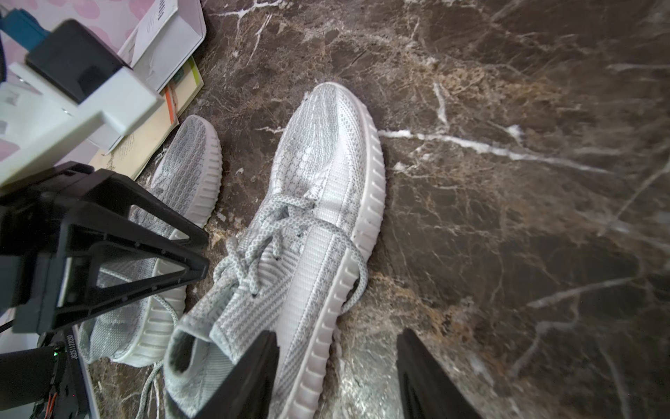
Project the fingertip-to-shoe seen at column 287, row 272 vector onto the approach axis: how long is it? No need to be exact. -> Roughly 47 mm ahead of the tips.
what sideways move puts the gripper in line with the shoe seen at column 287, row 272? No need to be exact. -> I'd say 28 mm left.
